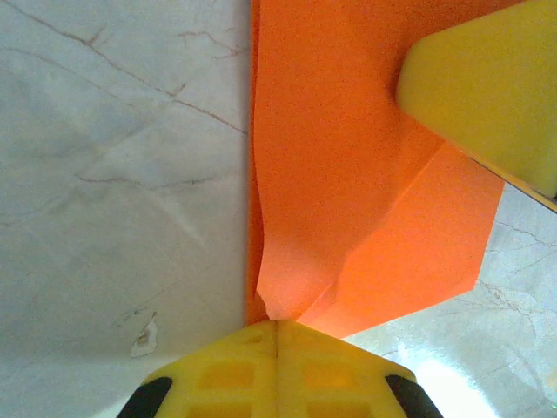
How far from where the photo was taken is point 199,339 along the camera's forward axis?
3.32 inches

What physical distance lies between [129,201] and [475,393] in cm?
20.0

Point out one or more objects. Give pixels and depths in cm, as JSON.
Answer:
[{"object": "paper", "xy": [348, 157], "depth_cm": 8.5}]

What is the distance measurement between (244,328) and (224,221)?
0.028 meters

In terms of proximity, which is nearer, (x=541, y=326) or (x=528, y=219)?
(x=528, y=219)

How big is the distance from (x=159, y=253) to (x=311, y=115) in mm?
44

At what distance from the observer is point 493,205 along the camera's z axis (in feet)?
0.398

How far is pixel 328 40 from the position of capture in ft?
0.234

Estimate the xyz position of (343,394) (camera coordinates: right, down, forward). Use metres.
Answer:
(0.012, 0.031, 0.058)

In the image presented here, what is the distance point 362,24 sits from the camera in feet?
0.241

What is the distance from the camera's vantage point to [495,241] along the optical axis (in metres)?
0.132

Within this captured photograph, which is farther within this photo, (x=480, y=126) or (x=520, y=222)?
(x=520, y=222)

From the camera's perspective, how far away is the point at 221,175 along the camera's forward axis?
0.072 m

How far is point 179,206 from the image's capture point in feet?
0.230

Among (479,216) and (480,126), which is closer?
(480,126)

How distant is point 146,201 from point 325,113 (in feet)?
0.141

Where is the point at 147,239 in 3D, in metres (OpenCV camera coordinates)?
(-0.026, 0.006, 0.069)

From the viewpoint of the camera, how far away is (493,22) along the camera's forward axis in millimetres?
62
